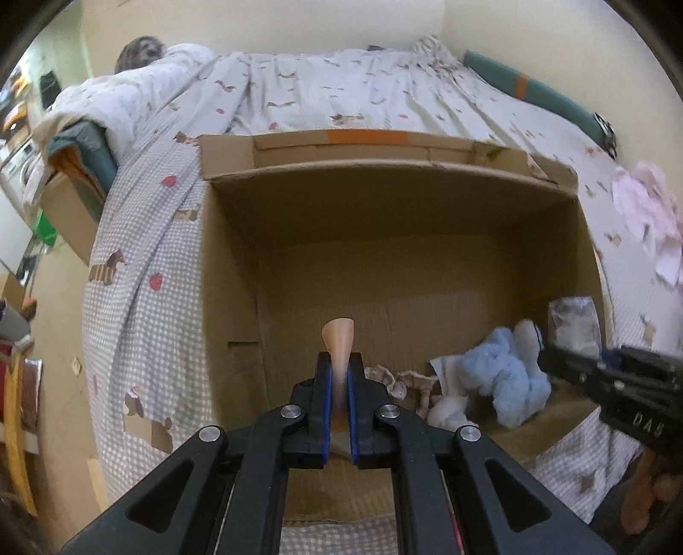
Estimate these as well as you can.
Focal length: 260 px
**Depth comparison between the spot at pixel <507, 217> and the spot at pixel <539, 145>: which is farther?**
the spot at pixel <539, 145>

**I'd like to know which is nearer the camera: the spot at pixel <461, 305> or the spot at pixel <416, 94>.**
the spot at pixel <461, 305>

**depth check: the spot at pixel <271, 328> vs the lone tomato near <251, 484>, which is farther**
I don't see the lone tomato anywhere in the frame.

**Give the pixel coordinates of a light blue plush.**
<504, 375>

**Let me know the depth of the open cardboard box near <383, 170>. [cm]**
12.9 centimeters

